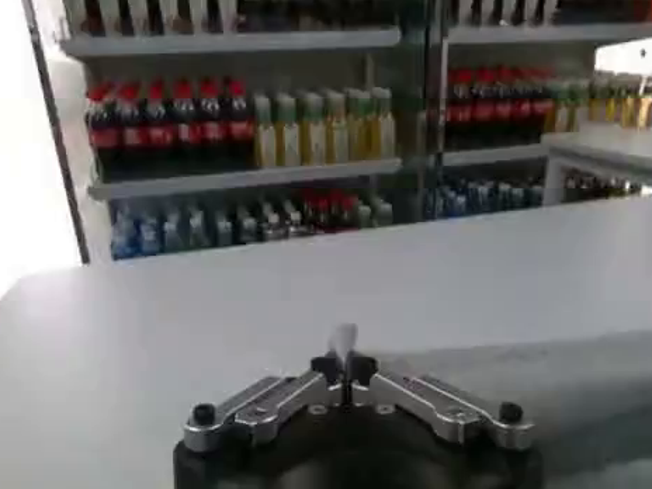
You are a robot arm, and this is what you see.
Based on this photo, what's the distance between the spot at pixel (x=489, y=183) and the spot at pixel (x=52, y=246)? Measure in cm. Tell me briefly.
Between the spot at pixel (x=489, y=183) and the spot at pixel (x=52, y=246), the distance is 169.1 cm.
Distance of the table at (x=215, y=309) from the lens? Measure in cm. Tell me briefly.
Seen from the camera, the table at (x=215, y=309) lies at a depth of 43.7 cm.
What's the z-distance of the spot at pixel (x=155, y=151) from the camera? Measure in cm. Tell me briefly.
The camera sees the spot at pixel (x=155, y=151) at a depth of 125.4 cm.
